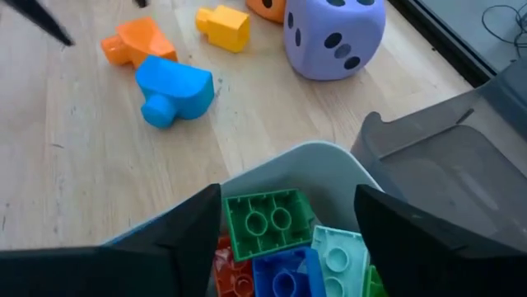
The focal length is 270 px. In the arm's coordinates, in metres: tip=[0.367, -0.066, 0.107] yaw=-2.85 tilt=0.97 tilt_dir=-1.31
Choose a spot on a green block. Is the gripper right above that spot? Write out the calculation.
Green block: at (265, 222)
Where the gripper would land: (280, 229)
Offset right in the picture ≈ -0.009 m
Offset up in the picture ≈ 0.003 m
Picture right, in the arm's axes = (cos(yaw), sin(yaw)) = (cos(-2.85), sin(-2.85)) = (-0.958, -0.287)
Picture up, in the arm's axes = (-sin(yaw), cos(yaw)) = (0.287, -0.958)
Move = offset right × picture right + offset up × picture up = -0.009 × (-0.958, -0.287) + 0.003 × (0.287, -0.958) = (0.009, 0.000) m
Target = tip + move = (0.367, -0.066) + (0.009, 0.000) = (0.376, -0.066) m
Length of the move = √(0.009² + 0.000²) = 0.009 m
Lined up (within 0.02 m)? 0.009 < 0.02, so yes
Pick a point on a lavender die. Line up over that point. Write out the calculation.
Lavender die: at (333, 35)
Where the gripper would land: (280, 229)
Offset right in the picture ≈ 0.052 m
Offset up in the picture ≈ 0.171 m
Picture right, in the arm's axes = (cos(yaw), sin(yaw)) = (cos(-2.85), sin(-2.85)) = (-0.958, -0.287)
Picture up, in the arm's axes = (-sin(yaw), cos(yaw)) = (0.287, -0.958)
Move = offset right × picture right + offset up × picture up = 0.052 × (-0.958, -0.287) + 0.171 × (0.287, -0.958) = (-0.001, -0.179) m
Target = tip + move = (0.367, -0.066) + (-0.001, -0.179) = (0.366, -0.245) m
Length of the move = √((-0.001)² + (-0.179)²) = 0.179 m
Lined up before the move (within 0.02 m)? 0.179 ≥ 0.02, so no
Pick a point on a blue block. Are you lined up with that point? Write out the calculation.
Blue block: at (174, 88)
Where the gripper would land: (280, 229)
Offset right in the picture ≈ -0.085 m
Offset up in the picture ≈ 0.124 m
Picture right, in the arm's axes = (cos(yaw), sin(yaw)) = (cos(-2.85), sin(-2.85)) = (-0.958, -0.287)
Picture up, in the arm's axes = (-sin(yaw), cos(yaw)) = (0.287, -0.958)
Move = offset right × picture right + offset up × picture up = -0.085 × (-0.958, -0.287) + 0.124 × (0.287, -0.958) = (0.117, -0.094) m
Target = tip + move = (0.367, -0.066) + (0.117, -0.094) = (0.484, -0.160) m
Length of the move = √(0.117² + (-0.094)²) = 0.150 m
Lined up (within 0.02 m)? 0.150 ≥ 0.02, so no
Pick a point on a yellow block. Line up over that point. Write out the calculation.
Yellow block: at (224, 25)
Where the gripper would land: (280, 229)
Offset right in the picture ≈ -0.051 m
Offset up in the picture ≈ 0.216 m
Picture right, in the arm's axes = (cos(yaw), sin(yaw)) = (cos(-2.85), sin(-2.85)) = (-0.958, -0.287)
Picture up, in the arm's axes = (-sin(yaw), cos(yaw)) = (0.287, -0.958)
Move = offset right × picture right + offset up × picture up = -0.051 × (-0.958, -0.287) + 0.216 × (0.287, -0.958) = (0.111, -0.192) m
Target = tip + move = (0.367, -0.066) + (0.111, -0.192) = (0.478, -0.258) m
Length of the move = √(0.111² + (-0.192)²) = 0.222 m
Lined up before the move (within 0.02 m)? 0.222 ≥ 0.02, so no
